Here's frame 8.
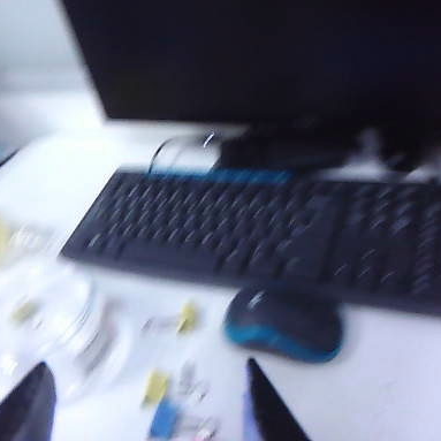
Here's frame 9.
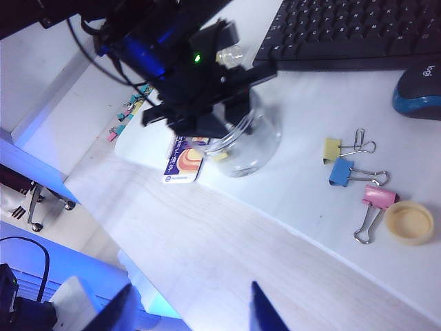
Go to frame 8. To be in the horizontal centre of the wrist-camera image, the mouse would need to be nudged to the left.
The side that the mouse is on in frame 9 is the right.
